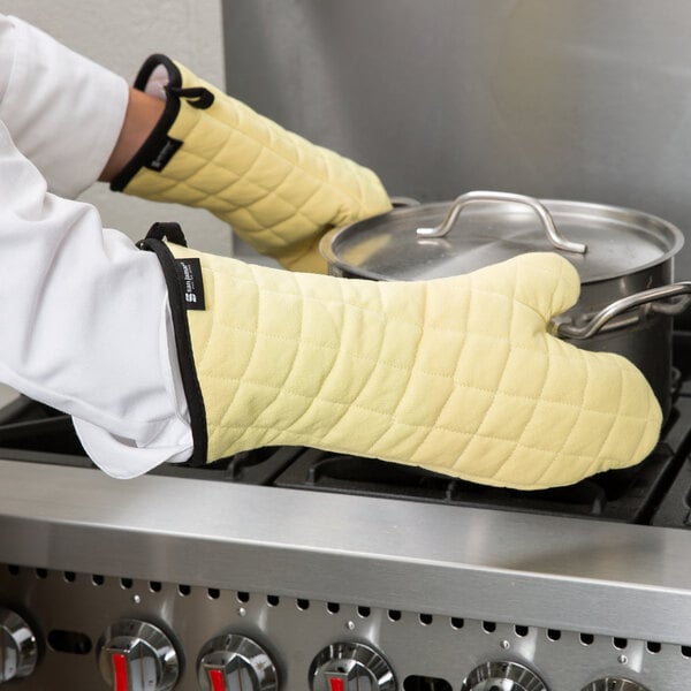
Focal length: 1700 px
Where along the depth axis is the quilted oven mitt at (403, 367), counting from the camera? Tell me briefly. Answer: Estimated at 1.37 metres.
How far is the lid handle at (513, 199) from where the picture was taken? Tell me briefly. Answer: 1.63 metres or so.
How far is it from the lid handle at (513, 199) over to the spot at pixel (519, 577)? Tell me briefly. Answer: Roughly 0.42 metres in a straight line.
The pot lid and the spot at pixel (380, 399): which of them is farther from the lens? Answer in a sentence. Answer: The pot lid sits farther back.
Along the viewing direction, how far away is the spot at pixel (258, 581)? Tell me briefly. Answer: Approximately 1.43 metres.
